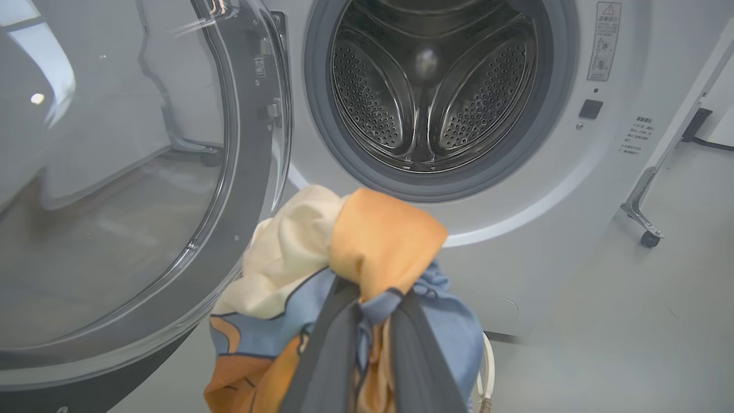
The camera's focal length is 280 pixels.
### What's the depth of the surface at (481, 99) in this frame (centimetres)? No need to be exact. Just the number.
35

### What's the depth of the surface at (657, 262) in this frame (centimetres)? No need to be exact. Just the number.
77

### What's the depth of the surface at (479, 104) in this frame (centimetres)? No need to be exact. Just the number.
35

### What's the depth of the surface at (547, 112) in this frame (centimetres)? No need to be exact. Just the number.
32

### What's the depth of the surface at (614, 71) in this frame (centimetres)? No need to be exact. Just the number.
29

